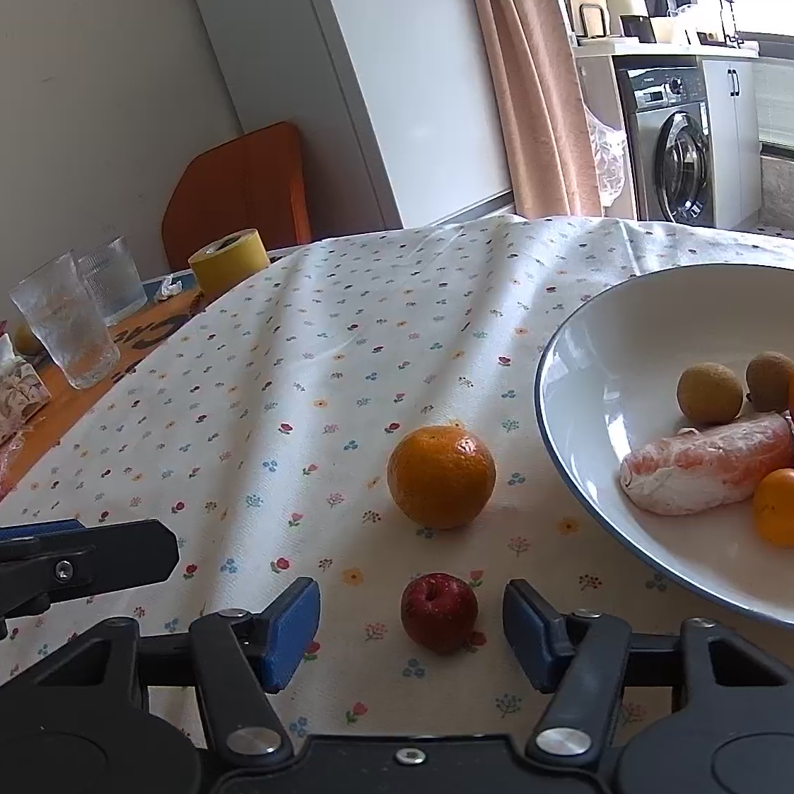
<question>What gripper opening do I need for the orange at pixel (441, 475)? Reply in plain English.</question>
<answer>3.9 cm wide.</answer>
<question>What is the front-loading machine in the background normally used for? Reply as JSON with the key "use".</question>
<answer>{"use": "washing clothes"}</answer>
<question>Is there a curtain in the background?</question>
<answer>Yes, a pinkish curtain hangs in the background.</answer>
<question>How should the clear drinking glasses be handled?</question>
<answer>Gently, since they can break.</answer>
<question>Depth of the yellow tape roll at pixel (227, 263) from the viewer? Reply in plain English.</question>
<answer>Depth: 47.0 cm.</answer>
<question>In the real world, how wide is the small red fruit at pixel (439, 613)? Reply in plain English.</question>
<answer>I'd say 2.3 cm.</answer>
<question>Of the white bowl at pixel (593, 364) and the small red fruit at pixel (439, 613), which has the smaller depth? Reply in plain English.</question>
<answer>The small red fruit is in front.</answer>
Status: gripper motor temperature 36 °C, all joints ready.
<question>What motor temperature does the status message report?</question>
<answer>The gripper motor temperature is reported as 36 °C.</answer>
